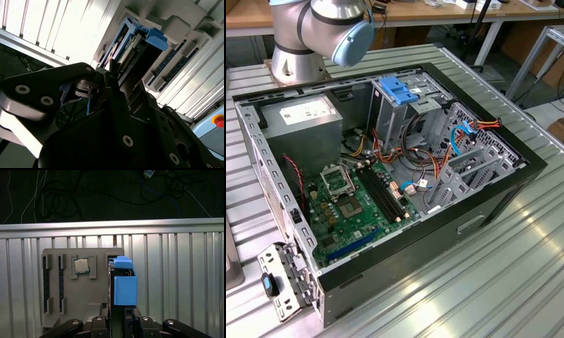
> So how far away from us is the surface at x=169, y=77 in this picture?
around 0.352 meters
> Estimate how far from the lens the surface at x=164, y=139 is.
around 0.079 meters
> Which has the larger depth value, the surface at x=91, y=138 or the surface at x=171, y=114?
the surface at x=171, y=114
